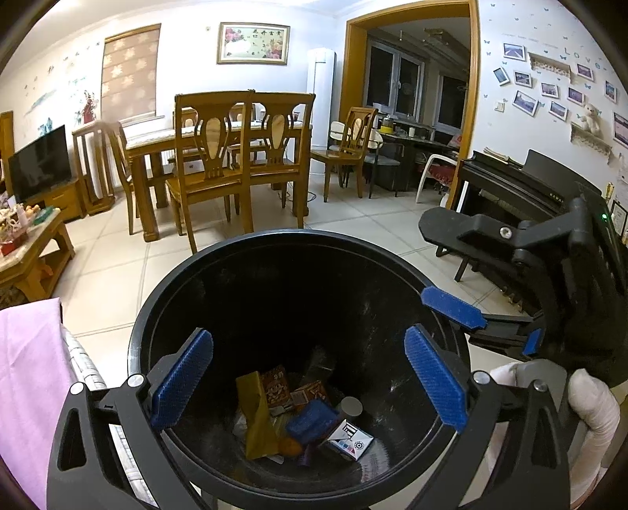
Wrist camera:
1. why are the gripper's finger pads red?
They're not red, the pads are blue.
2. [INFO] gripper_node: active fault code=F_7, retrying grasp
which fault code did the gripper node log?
The gripper node logged fault code F_7.
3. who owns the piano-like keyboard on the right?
Can't tell from a photo.
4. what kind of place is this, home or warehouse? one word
Home
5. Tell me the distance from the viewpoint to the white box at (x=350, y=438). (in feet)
0.8
